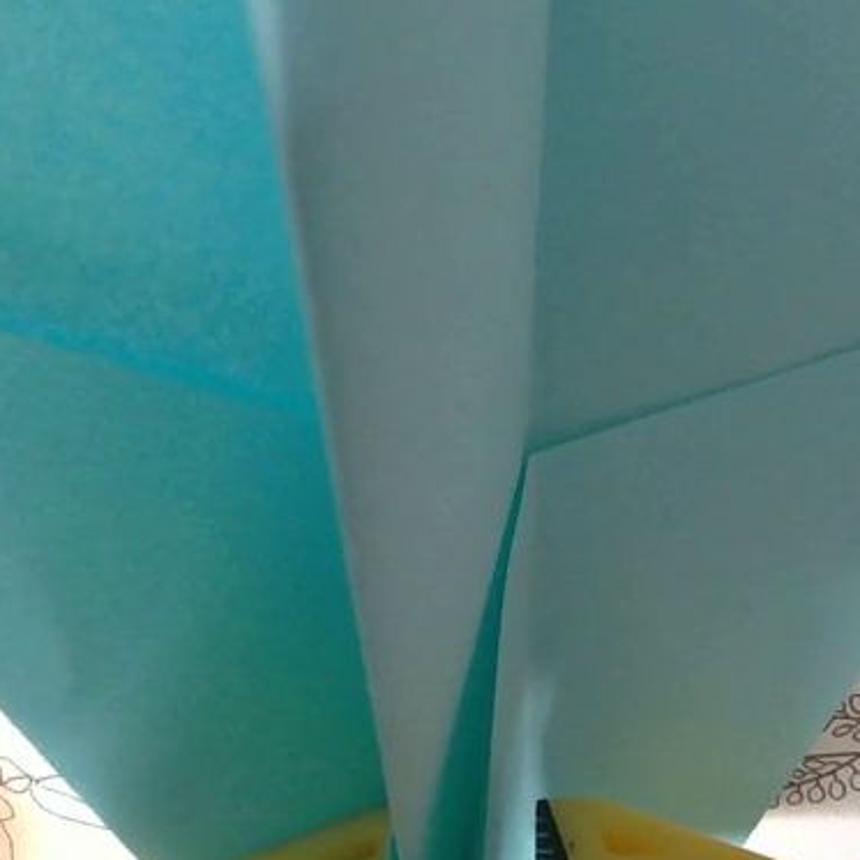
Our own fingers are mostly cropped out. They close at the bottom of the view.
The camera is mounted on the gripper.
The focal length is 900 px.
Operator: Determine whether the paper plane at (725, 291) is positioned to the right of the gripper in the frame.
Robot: Yes.
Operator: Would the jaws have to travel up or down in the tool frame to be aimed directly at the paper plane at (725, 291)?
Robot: up
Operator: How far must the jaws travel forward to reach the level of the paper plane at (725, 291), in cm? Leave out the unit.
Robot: 0.9
